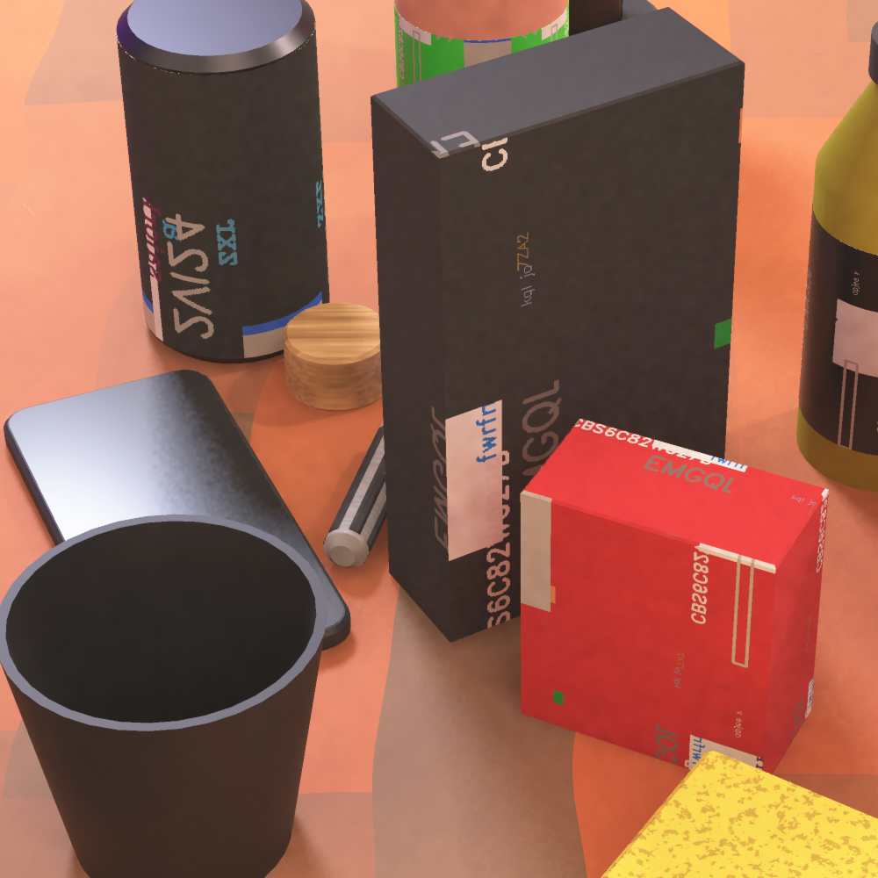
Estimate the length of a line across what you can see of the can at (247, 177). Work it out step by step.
Actual size ≈ 6.5 cm
Edges: (132, 184), (322, 174)
Size in pixels = √((322 - 132)² + (184 - 174)²) = 190 px
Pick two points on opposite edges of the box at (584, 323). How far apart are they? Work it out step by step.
Actual size ≈ 10.7 cm
Edges: (379, 331), (731, 318)
Size in pixels = √((731 - 379)² + (331 - 318)²) = 352 px
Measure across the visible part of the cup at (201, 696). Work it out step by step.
Actual size ≈ 7.9 cm
Edges: (13, 696), (313, 696)
Size in pixels = 313 - 13 = 300 px
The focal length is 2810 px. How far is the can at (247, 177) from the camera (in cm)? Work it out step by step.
Distance = focal length × actual size / size in pixels = 2810 × 6.5 / 190 = 96.1 cm
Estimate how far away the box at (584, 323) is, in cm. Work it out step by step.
Distance = focal length × actual size / size in pixels = 2810 × 10.7 / 352 = 85.4 cm
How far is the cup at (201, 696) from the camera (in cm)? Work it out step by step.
Distance = focal length × actual size / size in pixels = 2810 × 7.9 / 300 = 74.0 cm
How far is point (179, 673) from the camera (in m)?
0.807
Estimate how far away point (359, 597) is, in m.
0.879
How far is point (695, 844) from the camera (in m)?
0.740
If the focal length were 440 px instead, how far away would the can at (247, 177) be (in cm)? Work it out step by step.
Distance = focal length × actual size / size in pixels = 440 × 6.5 / 190 = 15.1 cm
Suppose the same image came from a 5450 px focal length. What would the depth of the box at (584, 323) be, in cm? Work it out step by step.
Distance = focal length × actual size / size in pixels = 5450 × 10.7 / 352 = 165.7 cm
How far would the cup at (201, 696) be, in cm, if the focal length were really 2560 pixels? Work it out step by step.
Distance = focal length × actual size / size in pixels = 2560 × 7.9 / 300 = 67.4 cm
